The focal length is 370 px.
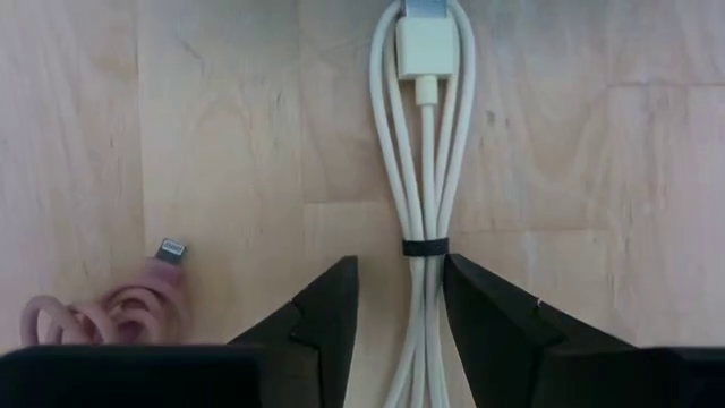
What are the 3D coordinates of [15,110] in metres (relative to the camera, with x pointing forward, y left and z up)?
(0.097, 0.093, 0.026)

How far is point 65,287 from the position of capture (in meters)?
0.103

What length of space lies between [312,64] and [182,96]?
0.123ft

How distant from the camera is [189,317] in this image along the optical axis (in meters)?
0.106

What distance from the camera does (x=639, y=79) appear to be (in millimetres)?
107

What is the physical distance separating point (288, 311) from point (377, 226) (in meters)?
0.047

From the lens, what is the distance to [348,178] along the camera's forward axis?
10.9 centimetres

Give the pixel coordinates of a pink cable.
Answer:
(112, 309)

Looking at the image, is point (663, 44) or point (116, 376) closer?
point (116, 376)

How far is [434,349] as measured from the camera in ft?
0.355

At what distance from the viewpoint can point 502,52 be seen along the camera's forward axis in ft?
0.346

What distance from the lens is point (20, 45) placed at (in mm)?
97

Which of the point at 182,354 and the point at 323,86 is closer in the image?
the point at 182,354

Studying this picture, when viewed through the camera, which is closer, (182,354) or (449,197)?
(182,354)

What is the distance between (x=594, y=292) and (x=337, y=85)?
0.325 feet

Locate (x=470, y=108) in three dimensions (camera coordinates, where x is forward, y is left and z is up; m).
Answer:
(0.105, -0.031, 0.028)

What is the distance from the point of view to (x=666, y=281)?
112mm
